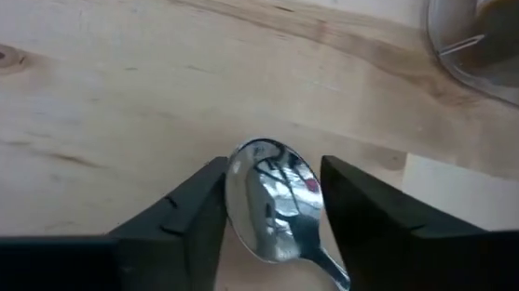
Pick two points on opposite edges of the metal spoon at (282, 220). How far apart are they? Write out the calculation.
Real span ≈ 3.0 cm
Edges: (237, 235), (323, 207)
Span in pixels = √((323 − 237)² + (235 − 207)²) = 90 px
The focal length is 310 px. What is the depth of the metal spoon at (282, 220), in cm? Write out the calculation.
Distance = focal length × real span ÷ span in pixels = 310 × 3.0 ÷ 90 = 10.3 cm
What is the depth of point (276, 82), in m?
0.117
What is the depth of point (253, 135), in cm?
11.4
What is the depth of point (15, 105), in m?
0.098
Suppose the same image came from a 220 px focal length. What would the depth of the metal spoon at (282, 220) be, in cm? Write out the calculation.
Distance = focal length × real span ÷ span in pixels = 220 × 3.0 ÷ 90 = 7.3 cm
